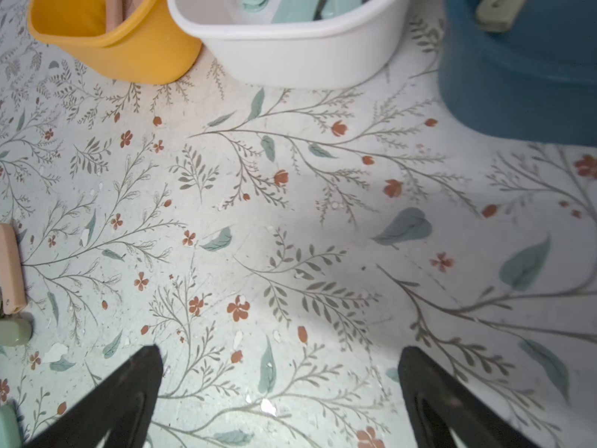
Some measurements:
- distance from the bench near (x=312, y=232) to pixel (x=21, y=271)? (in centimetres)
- 31.3 cm
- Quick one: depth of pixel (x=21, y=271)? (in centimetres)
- 24.5 cm
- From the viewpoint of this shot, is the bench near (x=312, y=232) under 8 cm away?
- no
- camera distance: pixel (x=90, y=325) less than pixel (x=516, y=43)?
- no
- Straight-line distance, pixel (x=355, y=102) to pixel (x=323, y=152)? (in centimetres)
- 4.1 cm
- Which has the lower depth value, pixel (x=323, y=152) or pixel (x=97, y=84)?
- pixel (x=323, y=152)
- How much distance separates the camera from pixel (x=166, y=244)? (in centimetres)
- 20.6 cm
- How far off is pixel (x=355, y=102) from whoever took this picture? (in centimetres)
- 18.7 cm
